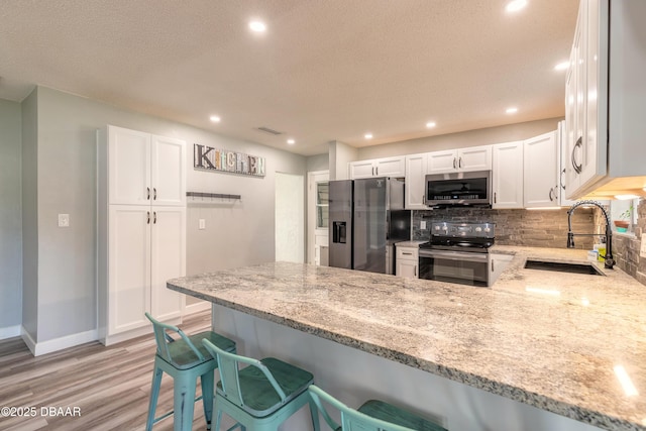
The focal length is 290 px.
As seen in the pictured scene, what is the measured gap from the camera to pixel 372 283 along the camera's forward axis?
1.58 m

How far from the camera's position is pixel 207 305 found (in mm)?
4004

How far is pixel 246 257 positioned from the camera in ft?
14.7

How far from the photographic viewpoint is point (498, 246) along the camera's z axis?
3.50m

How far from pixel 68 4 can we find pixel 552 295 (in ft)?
9.59

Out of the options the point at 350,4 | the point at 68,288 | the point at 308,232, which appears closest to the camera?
the point at 350,4

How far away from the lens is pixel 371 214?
3883 millimetres

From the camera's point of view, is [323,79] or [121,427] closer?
[121,427]

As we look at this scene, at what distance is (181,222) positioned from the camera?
11.1 feet

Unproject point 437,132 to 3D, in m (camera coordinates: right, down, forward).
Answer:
(1.57, -1.13, 4.03)

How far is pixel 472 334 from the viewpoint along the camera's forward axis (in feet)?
2.91

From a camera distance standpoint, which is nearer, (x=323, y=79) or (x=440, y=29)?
(x=440, y=29)

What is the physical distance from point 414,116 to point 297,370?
3.01m

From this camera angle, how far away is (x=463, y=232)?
12.7 feet

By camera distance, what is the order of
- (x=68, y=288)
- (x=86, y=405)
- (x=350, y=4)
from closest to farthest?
1. (x=350, y=4)
2. (x=86, y=405)
3. (x=68, y=288)

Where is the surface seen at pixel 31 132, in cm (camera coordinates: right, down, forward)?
(-276, -78, 278)

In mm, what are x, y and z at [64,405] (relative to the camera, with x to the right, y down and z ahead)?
(-1744, 1278, 1980)

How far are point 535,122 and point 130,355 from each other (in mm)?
4984

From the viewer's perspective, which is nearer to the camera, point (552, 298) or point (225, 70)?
point (552, 298)

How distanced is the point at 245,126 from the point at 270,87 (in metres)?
1.27

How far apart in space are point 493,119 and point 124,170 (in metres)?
4.06

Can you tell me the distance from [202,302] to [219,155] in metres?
2.01

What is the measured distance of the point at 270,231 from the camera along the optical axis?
487 cm
